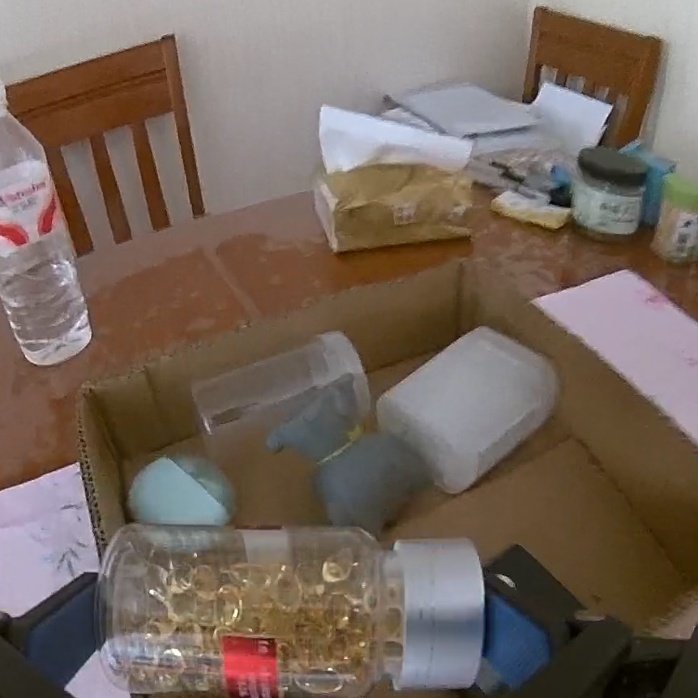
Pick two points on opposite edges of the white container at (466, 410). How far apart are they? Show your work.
True size ≈ 6.4 cm
Edges: (433, 358), (512, 451)
Size in the image = √((512 − 433)² + (451 − 358)²) = 122 px
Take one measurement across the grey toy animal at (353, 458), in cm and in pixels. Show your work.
True size ≈ 4.3 cm
Edges: (315, 490), (384, 433)
Size in the image = √((384 − 315)² + (490 − 433)²) = 89 px
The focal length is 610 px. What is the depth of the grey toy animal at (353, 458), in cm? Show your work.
Distance from the camera = focal length × true size / size in the image = 610 × 4.3 / 89 = 29.5 cm
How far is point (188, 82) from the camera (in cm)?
104.8
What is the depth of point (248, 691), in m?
0.12
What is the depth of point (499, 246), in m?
0.51
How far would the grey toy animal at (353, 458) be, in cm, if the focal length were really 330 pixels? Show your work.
Distance from the camera = focal length × true size / size in the image = 330 × 4.3 / 89 = 15.9 cm
